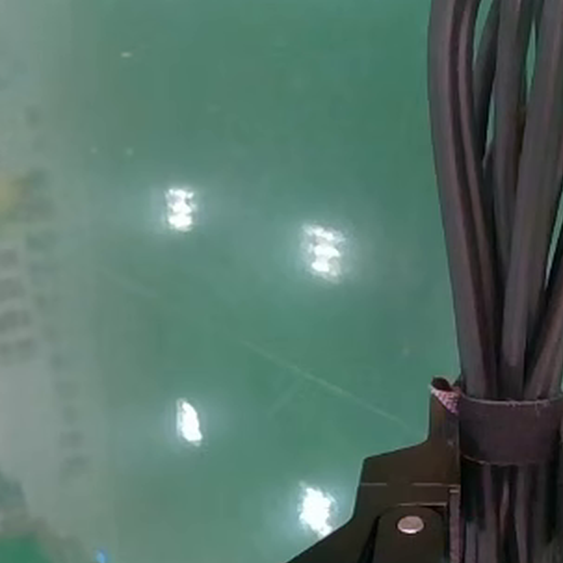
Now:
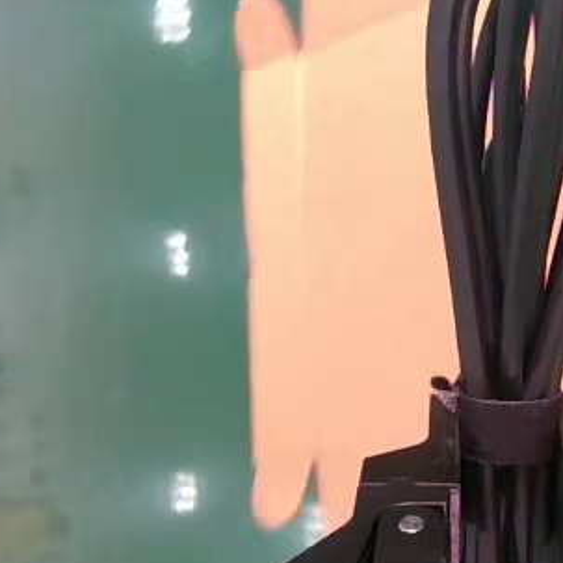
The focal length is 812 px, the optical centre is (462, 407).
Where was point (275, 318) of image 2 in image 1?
out of view
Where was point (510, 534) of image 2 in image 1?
moved
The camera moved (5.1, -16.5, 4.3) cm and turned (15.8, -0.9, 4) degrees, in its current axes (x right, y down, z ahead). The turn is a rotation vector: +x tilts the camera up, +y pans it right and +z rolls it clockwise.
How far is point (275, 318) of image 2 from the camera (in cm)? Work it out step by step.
In image 1: out of view, so can't triangulate
Depth by eye ≈ 48.3 cm
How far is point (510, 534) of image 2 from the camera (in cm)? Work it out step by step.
In image 1: it moved, so can't triangulate
Depth by eye ≈ 15.5 cm
